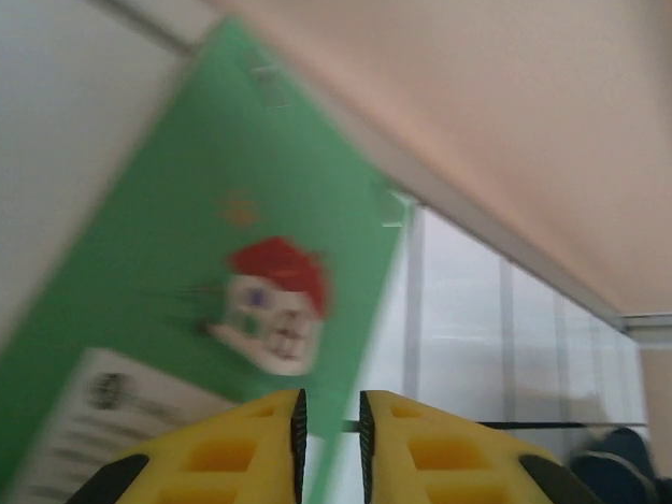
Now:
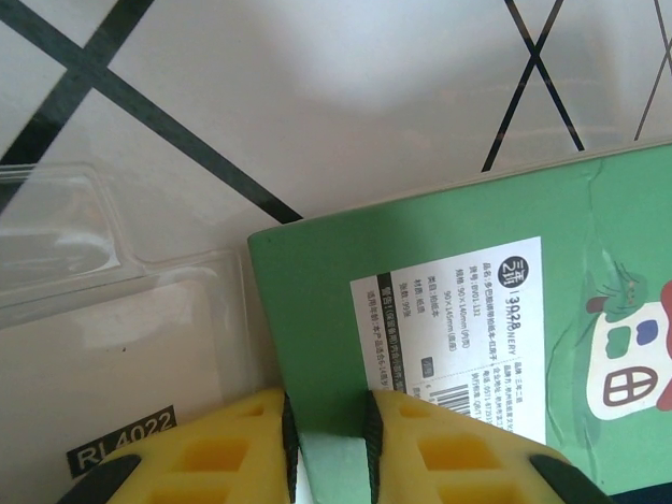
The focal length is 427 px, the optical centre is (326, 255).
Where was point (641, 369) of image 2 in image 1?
out of view
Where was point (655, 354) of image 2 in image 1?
out of view
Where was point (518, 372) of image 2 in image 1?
out of view
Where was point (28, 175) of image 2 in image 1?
out of view
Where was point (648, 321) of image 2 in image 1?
out of view
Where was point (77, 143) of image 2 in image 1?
out of view
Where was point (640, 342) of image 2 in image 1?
out of view
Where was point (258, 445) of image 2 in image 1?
on the gripper
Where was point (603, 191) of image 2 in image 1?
out of view
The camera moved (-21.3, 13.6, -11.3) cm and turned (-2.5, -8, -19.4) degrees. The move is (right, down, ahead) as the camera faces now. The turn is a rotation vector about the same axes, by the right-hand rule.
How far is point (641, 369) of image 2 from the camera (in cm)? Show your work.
In image 1: out of view, so can't triangulate
Depth ≈ 9.8 cm
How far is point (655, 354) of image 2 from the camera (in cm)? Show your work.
In image 1: out of view, so can't triangulate
Depth ≈ 9.7 cm
